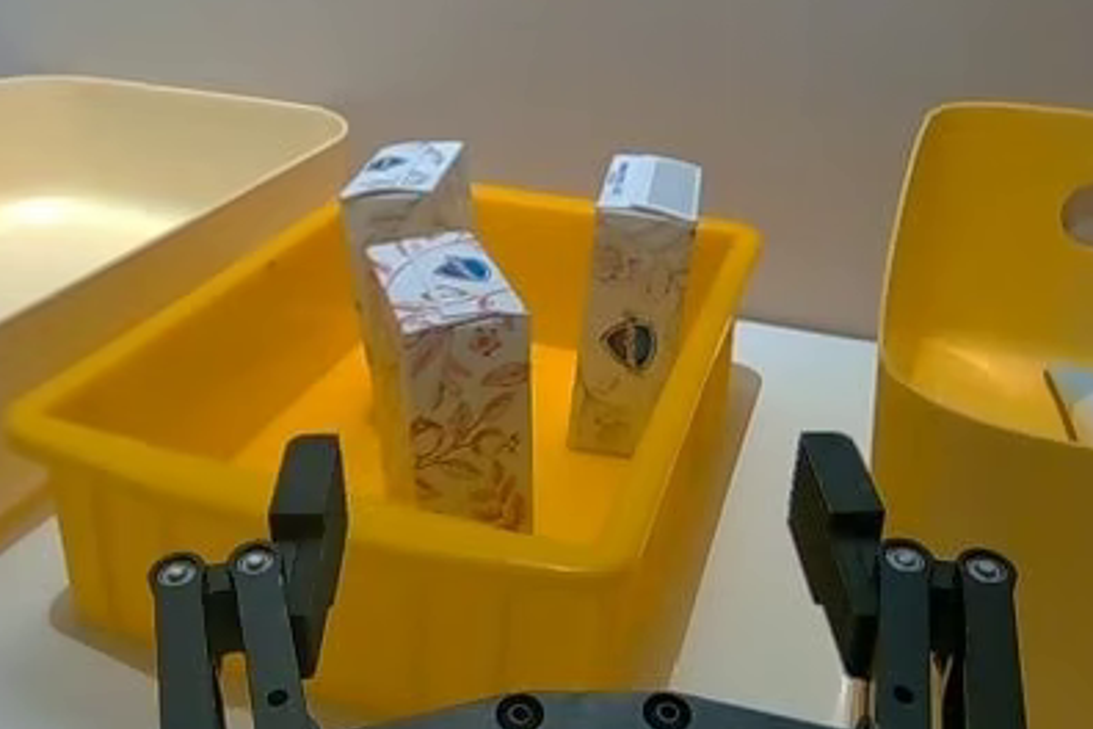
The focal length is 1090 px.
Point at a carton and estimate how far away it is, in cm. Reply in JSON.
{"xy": [650, 202], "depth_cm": 37.6}
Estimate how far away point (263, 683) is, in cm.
13.3
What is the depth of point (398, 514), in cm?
26.0
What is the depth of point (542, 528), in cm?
37.4
